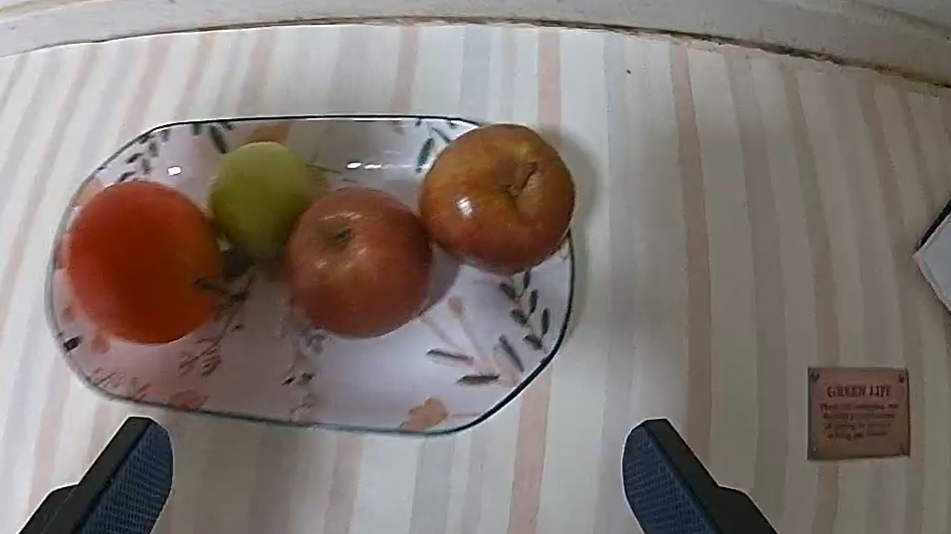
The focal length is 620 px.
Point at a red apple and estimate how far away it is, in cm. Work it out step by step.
Pixel: (357, 261)
Edges: (357, 187), (357, 336)
Size in the image = 336 − 187 = 149 px
Actual size ≈ 6.2 cm
Distance = focal length × actual size ÷ size in the image = 620 × 6.2 ÷ 149 = 25.8 cm
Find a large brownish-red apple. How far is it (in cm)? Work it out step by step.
Pixel: (496, 194)
Edges: (433, 163), (567, 230)
Size in the image = √((567 − 433)² + (230 − 163)²) = 150 px
Actual size ≈ 6.3 cm
Distance = focal length × actual size ÷ size in the image = 620 × 6.3 ÷ 150 = 26.0 cm
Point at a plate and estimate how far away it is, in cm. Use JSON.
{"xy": [485, 333], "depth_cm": 28.5}
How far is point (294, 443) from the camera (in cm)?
28.7
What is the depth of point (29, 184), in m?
0.371
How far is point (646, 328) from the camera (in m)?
0.284
